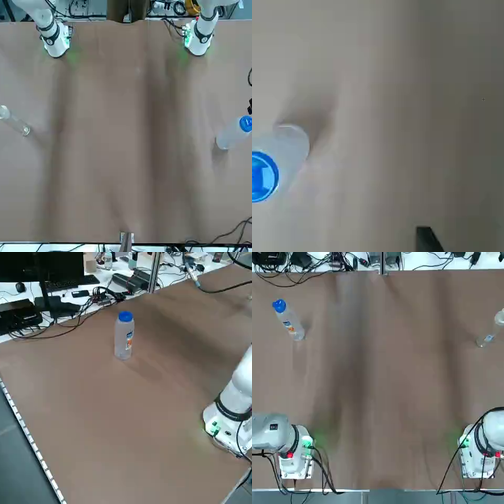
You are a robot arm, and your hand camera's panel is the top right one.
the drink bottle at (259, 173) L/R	Left
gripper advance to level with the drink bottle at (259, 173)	20 cm
